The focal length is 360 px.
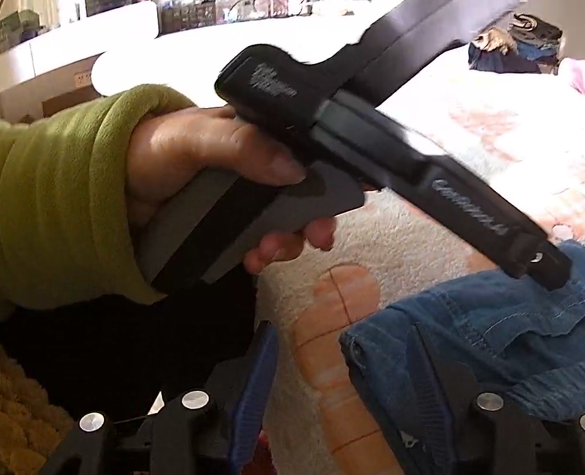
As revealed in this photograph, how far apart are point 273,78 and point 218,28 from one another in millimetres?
1308

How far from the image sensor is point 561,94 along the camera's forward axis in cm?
64.3

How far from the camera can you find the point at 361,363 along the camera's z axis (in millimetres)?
200

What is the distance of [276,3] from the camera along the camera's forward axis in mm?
1378

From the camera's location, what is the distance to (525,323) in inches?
6.28

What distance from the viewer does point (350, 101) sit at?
10.9 cm

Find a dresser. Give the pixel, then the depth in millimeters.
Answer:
[111,33], 1015 millimeters

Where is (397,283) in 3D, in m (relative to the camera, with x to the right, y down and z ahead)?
(0.077, 0.034, 0.254)

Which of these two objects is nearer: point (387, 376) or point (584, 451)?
point (584, 451)

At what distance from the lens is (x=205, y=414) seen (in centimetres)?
7.5

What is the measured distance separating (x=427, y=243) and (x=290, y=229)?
0.543 ft

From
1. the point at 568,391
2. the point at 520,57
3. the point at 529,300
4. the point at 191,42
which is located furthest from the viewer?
the point at 520,57

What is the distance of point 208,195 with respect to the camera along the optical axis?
0.149 m

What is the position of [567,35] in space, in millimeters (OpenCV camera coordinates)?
(2171, -1706, 1938)

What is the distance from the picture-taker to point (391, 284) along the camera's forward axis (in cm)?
25.4

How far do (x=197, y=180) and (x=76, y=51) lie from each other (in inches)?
51.76

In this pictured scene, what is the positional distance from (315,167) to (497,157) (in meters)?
0.381

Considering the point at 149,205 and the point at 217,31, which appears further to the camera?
the point at 217,31

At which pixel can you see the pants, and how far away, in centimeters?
(521, 360), 14.9 centimeters
